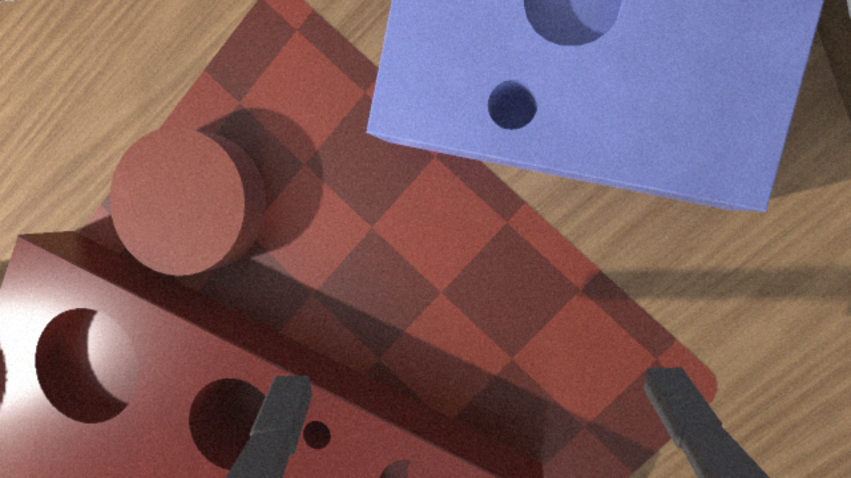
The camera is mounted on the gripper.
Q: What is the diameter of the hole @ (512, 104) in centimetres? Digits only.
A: 1.4
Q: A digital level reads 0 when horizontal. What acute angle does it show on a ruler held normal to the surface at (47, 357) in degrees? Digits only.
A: 0
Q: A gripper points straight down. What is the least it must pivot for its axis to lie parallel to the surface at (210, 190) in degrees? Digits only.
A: 90
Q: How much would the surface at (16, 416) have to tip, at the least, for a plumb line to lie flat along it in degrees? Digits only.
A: 90
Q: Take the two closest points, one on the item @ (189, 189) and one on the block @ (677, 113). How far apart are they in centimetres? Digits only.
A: 4.9
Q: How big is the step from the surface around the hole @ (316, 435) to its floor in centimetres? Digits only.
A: 0.9
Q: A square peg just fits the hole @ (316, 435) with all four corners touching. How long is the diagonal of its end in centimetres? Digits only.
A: 1.0
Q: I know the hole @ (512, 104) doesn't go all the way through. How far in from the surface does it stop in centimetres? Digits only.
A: 2.1
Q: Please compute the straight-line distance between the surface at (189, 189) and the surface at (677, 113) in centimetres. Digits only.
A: 15.5
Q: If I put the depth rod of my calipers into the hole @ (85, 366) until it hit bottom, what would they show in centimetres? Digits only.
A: 1.0
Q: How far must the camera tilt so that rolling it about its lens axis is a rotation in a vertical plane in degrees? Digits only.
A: 80
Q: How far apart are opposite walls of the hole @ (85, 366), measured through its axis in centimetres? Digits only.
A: 4.1
